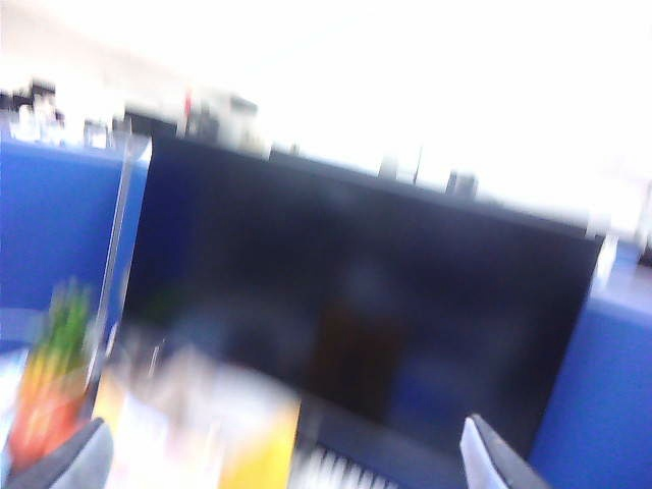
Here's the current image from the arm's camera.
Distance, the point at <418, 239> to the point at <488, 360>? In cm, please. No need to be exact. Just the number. 16
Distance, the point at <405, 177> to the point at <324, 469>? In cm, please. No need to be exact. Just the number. 44
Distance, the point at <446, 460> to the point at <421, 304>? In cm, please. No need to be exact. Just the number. 19
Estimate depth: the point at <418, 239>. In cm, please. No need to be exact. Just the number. 55
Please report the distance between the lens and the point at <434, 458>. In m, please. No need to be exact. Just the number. 0.56
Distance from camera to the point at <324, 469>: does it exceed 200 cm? Nope
